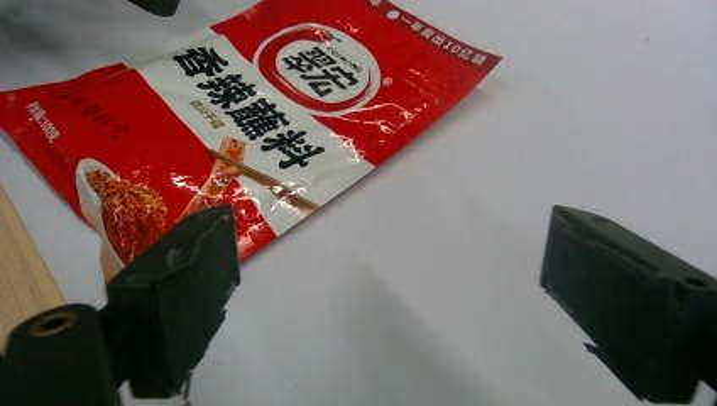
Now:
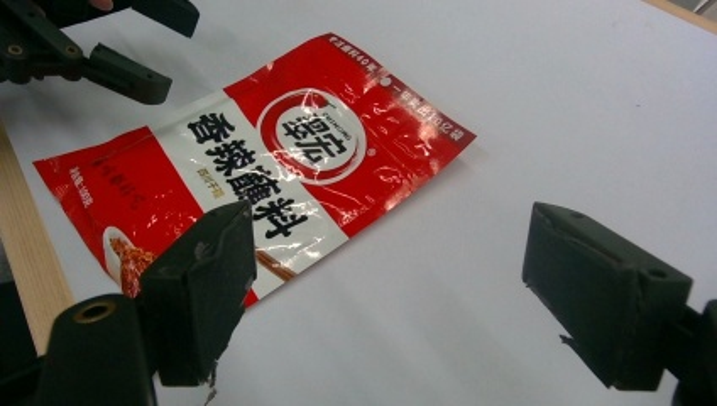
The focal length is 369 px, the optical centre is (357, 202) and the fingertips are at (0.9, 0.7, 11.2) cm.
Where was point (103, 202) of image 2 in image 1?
[74, 134]
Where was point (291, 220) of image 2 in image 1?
[306, 151]
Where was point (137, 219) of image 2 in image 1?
[121, 149]
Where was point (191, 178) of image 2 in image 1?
[184, 109]
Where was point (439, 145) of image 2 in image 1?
[460, 72]
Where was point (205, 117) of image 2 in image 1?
[193, 51]
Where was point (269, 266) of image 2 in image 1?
[287, 197]
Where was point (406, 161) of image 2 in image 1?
[426, 90]
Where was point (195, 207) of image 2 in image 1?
[191, 136]
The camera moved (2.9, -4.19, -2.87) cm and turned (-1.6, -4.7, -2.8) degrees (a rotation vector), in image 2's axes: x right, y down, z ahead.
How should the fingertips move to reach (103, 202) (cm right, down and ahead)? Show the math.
Same point in image 1: (74, 134)
Lens distortion: small
Corrected for the turn = (74, 134) rotated by (1.6, 4.7, 2.8) degrees = (121, 115)
Parallax in y = 115 - 202 = -87 px
Pixels from centre = 115 - 202 = -87 px
Depth = (focal length * move down - pixels from centre * move ahead) / parallax = (369 * (-4.19) - (-87) * (-2.87)) / (-87) = (-1546.11 - 249.69) / (-87) = -1795.8 / (-87) = 20.6 cm
Right of the camera ≈ -14.3 cm
Down from the camera ≈ 0.0 cm
Offset = (right, down, depth) - fingertips = (-14.3, 0.0, 20.6) - (0.9, 0.7, 11.2) = (-15.2, -0.7, 9.4) cm
Between the fingers? no
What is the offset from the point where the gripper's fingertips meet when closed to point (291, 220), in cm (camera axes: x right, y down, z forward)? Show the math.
Same point in image 1: (306, 151)
Lens distortion: small
Corrected for the turn = (306, 151) rotated by (1.6, 4.7, 2.8) degrees = (339, 139)
Parallax in y = 139 - 220 = -81 px
Pixels from centre = 139 - 202 = -63 px
Depth = (focal length * move down - pixels from centre * move ahead) / parallax = (369 * (-4.19) - (-63) * (-2.87)) / (-81) = (-1546.11 - 180.81) / (-81) = -1726.92 / (-81) = 21.3 cm
Right of the camera = (x - centre x) * depth / focal length = (291 - 357) * 21.3 / 369 = -3.8 cm
Down from the camera = (y - centre y) * depth / focal length = (220 - 202) * 21.3 / 369 = 1.0 cm
Offset = (right, down, depth) - fingertips = (-3.8, 1.0, 21.3) - (0.9, 0.7, 11.2) = (-4.7, 0.3, 10.1) cm
Between the fingers? no
